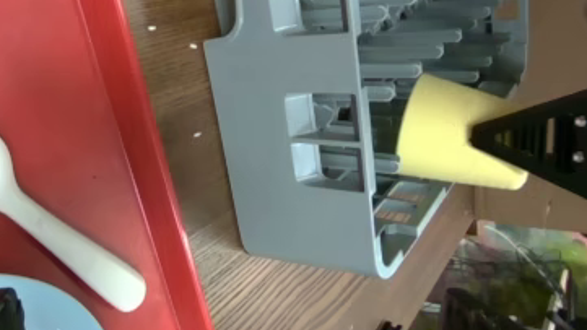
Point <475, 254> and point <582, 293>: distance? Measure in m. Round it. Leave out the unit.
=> 0.46
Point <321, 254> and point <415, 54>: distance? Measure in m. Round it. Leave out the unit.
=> 0.19
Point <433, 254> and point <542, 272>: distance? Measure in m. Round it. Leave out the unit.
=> 1.98
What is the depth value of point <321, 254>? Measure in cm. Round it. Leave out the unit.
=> 35
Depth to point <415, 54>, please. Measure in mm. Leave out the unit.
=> 433
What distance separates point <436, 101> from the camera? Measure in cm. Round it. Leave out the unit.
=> 37
